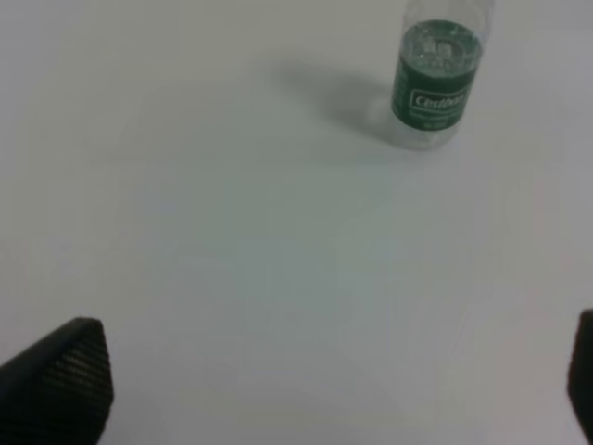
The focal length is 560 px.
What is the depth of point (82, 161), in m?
0.441
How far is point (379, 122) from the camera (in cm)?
46.1
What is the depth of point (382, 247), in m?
0.394
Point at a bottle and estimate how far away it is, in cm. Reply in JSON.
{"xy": [446, 31], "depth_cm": 36.3}
